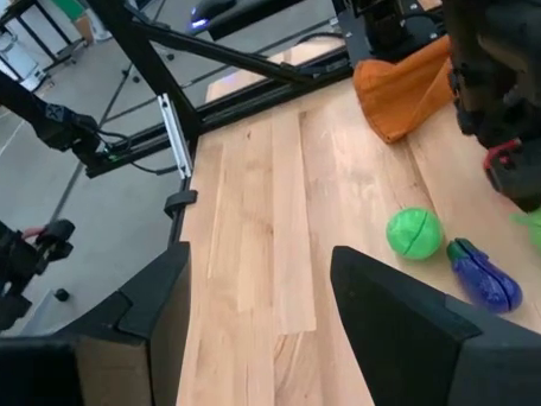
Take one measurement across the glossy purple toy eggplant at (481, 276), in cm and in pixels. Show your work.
True size ≈ 3.0 cm
Edge pixels: (467, 292), (492, 265)
Apparent size = √((492 - 467)² + (292 - 265)²) = 37 px
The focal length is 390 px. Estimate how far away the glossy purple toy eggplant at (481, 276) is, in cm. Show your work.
Distance = focal length · true size / apparent size = 390 · 3.0 / 37 = 31.6 cm
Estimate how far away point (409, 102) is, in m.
0.503
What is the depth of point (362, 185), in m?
0.475
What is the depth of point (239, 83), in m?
0.796
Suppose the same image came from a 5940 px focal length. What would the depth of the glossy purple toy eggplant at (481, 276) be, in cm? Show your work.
Distance = focal length · true size / apparent size = 5940 · 3.0 / 37 = 481.6 cm
